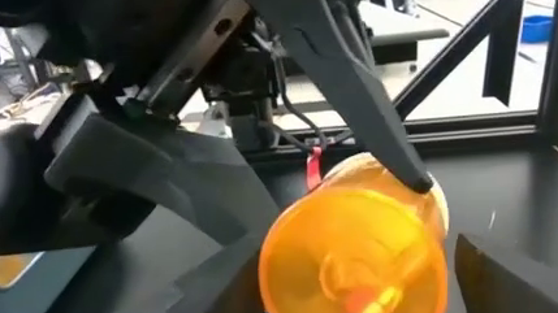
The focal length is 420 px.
Measured at the fingertips, my distance to the orange bottle at (353, 264) is 27 millimeters.
